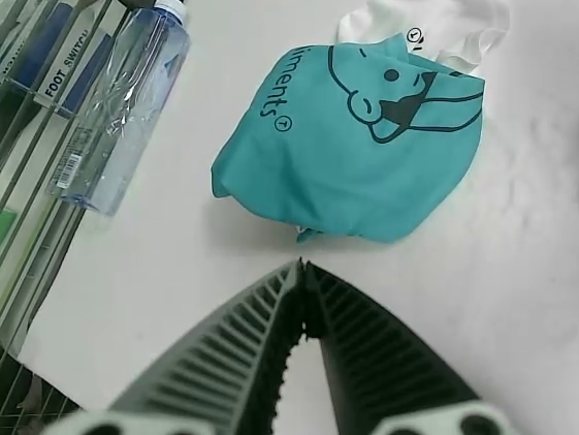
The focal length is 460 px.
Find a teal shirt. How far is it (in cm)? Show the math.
Location: (356, 135)
Endpoints: (259, 88), (448, 192)
Size in pixels = √((448 − 259)² + (192 − 88)²) = 216 px
True size ≈ 15.8 cm
Depth = focal length × true size / size in pixels = 460 × 15.8 / 216 = 33.6 cm
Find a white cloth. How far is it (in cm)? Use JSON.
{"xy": [452, 19], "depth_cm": 35.9}
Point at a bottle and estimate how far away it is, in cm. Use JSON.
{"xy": [95, 171], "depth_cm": 44.3}
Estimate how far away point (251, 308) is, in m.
0.110
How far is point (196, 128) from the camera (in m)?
0.458
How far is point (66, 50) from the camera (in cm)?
53.4
